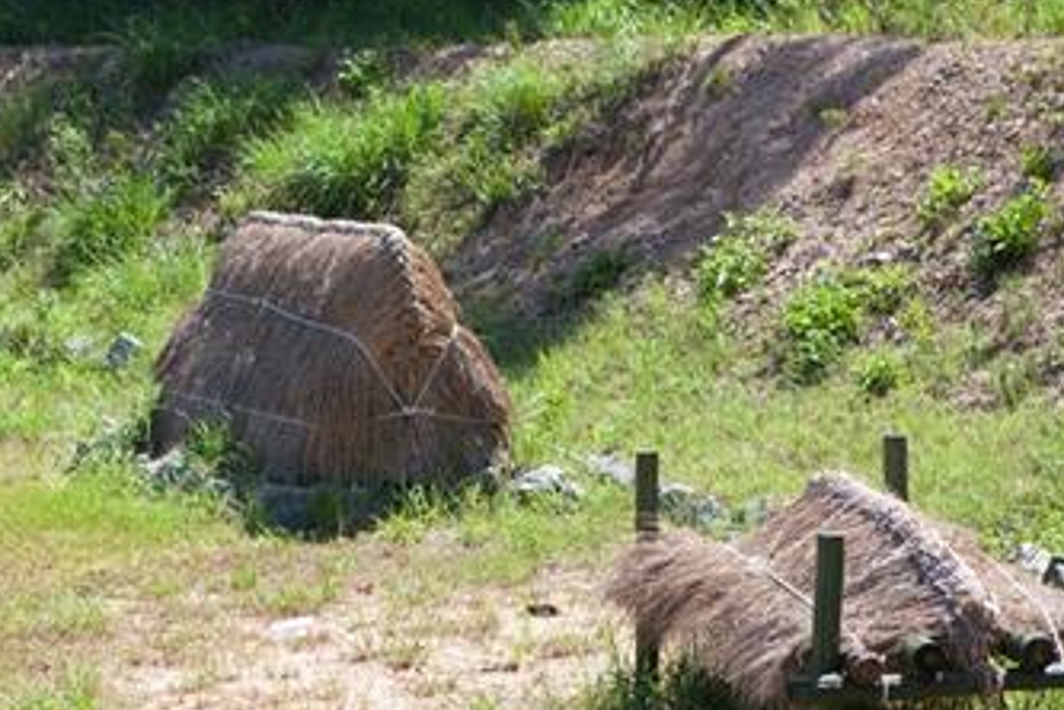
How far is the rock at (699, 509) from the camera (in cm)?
977.0
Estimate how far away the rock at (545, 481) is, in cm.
1051.6
